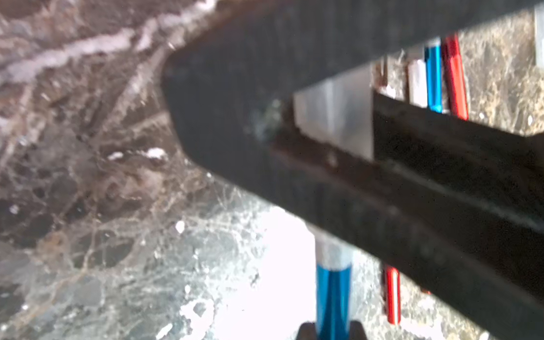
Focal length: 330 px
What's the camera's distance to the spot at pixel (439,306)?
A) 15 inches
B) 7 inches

B) 7 inches

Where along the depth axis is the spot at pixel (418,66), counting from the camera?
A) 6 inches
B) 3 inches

A) 6 inches

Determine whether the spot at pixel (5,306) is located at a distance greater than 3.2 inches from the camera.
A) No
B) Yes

B) Yes

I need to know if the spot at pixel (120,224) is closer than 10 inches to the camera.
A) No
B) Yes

B) Yes

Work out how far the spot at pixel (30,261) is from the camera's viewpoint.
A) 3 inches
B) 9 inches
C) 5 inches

C) 5 inches

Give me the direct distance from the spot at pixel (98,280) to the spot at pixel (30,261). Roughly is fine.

1 inch

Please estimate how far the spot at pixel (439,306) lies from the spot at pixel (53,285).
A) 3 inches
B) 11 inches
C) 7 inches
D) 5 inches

C) 7 inches

